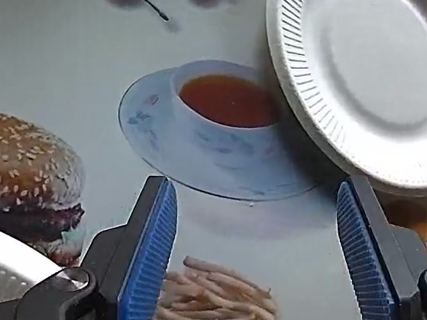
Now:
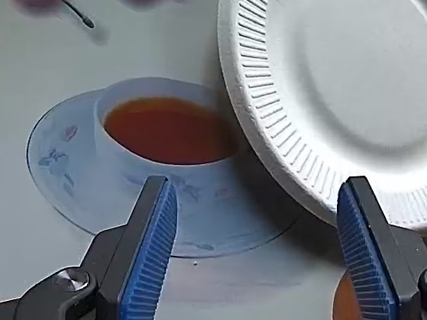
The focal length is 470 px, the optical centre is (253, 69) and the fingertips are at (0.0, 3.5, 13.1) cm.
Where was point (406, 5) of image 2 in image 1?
[408, 13]
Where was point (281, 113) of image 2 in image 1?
[315, 92]
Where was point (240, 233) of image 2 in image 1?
[286, 182]
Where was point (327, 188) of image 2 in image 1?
[350, 151]
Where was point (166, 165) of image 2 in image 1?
[229, 127]
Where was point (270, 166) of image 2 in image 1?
[309, 130]
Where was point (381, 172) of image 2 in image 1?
[393, 142]
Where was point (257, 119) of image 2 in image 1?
[299, 96]
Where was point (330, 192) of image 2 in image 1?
[353, 155]
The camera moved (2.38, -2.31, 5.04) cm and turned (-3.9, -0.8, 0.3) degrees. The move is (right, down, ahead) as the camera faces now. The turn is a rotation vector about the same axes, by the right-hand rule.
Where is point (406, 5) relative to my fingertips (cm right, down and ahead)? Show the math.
Same point in image 1: (408, 13)
Lens distortion: small
Without the rotation = (408, 13) rotated by (3.9, 0.8, -0.3) degrees = (417, -21)
Parallax in y = -21 - 5 = -26 px
Pixels from centre = -21 - 69 = -90 px
Depth = (focal length * move down - pixels from centre * move ahead) / parallax = (470 * (-2.31) - (-90) * 5.04) / (-26) = (-1085.7 - (-453.6)) / (-26) = -632.1 / (-26) = 24.3 cm
Right of the camera ~ 8.3 cm
Down from the camera ~ -3.5 cm
From the fingertips = (right, down, depth) - fingertips = (8.3, -3.5, 24.3) - (0.0, 3.5, 13.1) = (8.3, -7.0, 11.2) cm
If I closed now, would that point be between the fingertips? no
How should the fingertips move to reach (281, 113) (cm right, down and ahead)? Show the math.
Same point in image 1: (315, 92)
Lens distortion: small
Without the rotation = (315, 92) rotated by (3.9, 0.8, -0.3) degrees = (322, 60)
Parallax in y = 60 - 113 = -53 px
Pixels from centre = 60 - 69 = -9 px
Depth = (focal length * move down - pixels from centre * move ahead) / parallax = (470 * (-2.31) - (-9) * 5.04) / (-53) = (-1085.7 - (-45.36)) / (-53) = -1040.34 / (-53) = 19.6 cm
Right of the camera = (x - centre x) * depth / focal length = (281 - 253) * 19.6 / 470 = 1.2 cm
Down from the camera = (y - centre y) * depth / focal length = (113 - 69) * 19.6 / 470 = 1.8 cm
From the fingertips = (right, down, depth) - fingertips = (1.2, 1.8, 19.6) - (0.0, 3.5, 13.1) = (1.2, -1.7, 6.5) cm
If I closed now, would that point be between the fingertips? no
